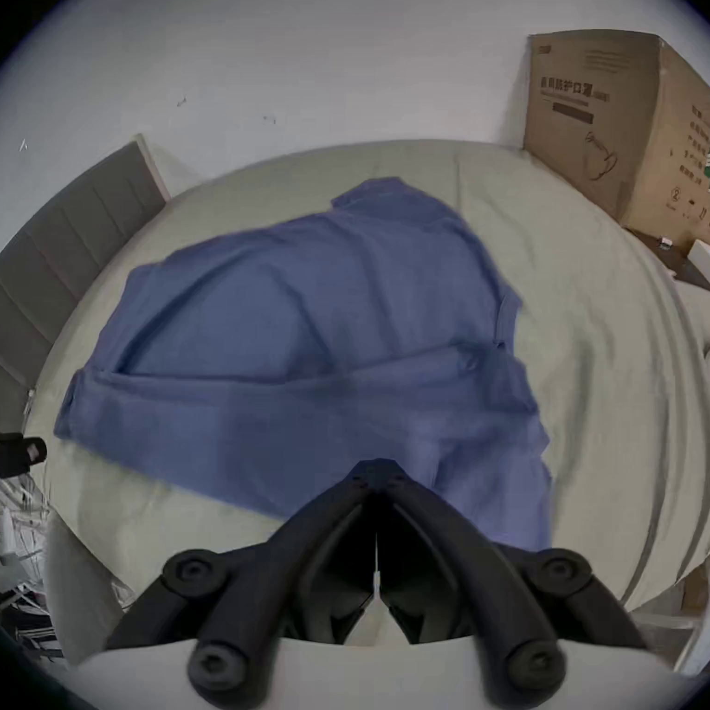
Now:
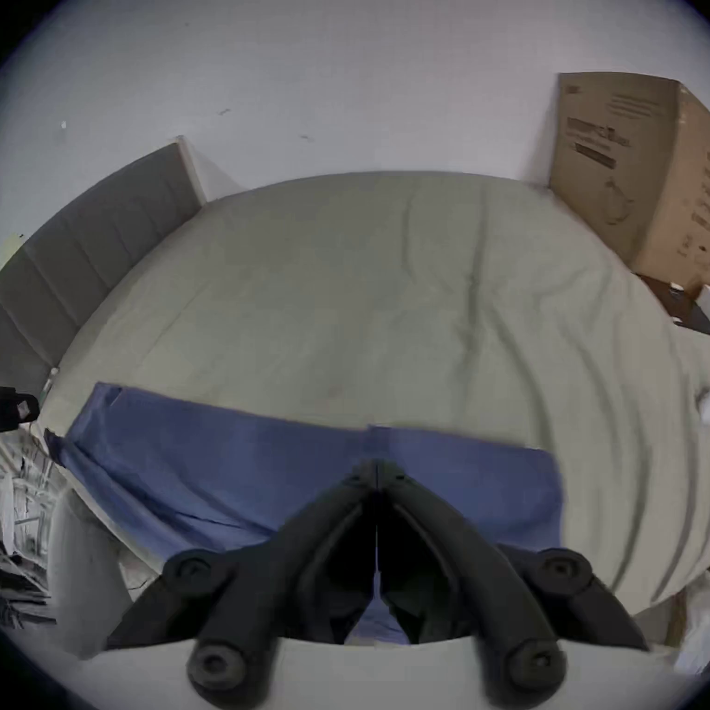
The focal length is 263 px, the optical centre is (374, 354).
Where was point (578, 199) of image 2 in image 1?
[557, 159]
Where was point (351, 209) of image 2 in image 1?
[319, 184]
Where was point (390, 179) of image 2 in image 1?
[359, 151]
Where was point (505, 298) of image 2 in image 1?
[493, 259]
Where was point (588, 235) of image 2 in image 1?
[571, 193]
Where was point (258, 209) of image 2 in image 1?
[222, 197]
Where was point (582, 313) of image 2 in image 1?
[576, 271]
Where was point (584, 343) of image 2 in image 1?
[583, 302]
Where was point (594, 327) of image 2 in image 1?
[590, 285]
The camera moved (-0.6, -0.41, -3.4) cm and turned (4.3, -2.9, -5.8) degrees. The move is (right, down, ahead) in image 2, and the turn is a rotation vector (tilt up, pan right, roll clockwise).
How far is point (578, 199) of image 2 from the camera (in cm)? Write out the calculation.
Same point in image 1: (557, 159)
Lens distortion: too large to triangulate
Depth ≈ 56.7 cm
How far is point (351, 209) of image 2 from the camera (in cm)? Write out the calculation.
Same point in image 1: (319, 184)
Lens distortion: too large to triangulate
Depth ≈ 58.4 cm
